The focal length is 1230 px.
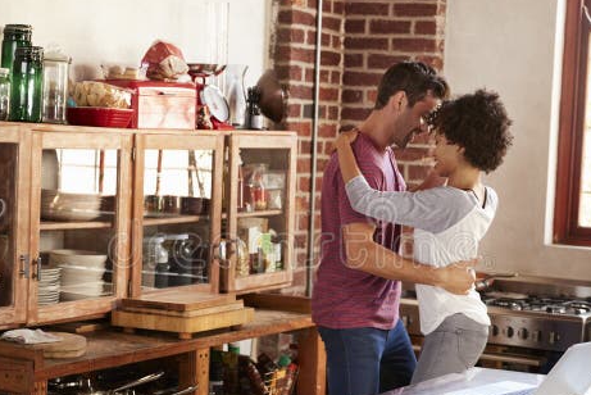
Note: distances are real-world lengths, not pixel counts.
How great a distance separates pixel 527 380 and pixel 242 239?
182 cm

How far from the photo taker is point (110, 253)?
4.44 meters

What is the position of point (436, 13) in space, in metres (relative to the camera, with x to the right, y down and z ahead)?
(0.71, -0.92, 6.18)

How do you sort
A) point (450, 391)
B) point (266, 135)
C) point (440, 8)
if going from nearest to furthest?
point (450, 391), point (266, 135), point (440, 8)

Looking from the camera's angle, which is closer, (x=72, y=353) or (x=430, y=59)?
(x=72, y=353)

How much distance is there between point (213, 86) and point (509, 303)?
5.69 feet

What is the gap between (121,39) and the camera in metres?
4.93

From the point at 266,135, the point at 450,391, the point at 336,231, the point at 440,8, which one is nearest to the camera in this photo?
the point at 450,391

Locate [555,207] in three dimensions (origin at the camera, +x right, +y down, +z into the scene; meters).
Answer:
(1.31, 0.05, 6.18)

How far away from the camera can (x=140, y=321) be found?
4441mm

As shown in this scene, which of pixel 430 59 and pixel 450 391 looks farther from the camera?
pixel 430 59

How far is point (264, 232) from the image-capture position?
5264 mm

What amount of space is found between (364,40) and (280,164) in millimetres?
1233

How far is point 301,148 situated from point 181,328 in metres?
1.80

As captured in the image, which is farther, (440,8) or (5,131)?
(440,8)

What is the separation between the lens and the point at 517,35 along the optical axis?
6129mm

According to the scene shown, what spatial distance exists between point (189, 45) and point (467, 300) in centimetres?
199

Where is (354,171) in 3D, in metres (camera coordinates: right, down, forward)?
(0.19, -0.09, 4.03)

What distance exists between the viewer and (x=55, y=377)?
13.3ft

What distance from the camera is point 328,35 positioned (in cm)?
619

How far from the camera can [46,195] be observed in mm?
4135

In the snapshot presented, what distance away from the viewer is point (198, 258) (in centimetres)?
489

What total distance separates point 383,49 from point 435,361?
8.87 ft
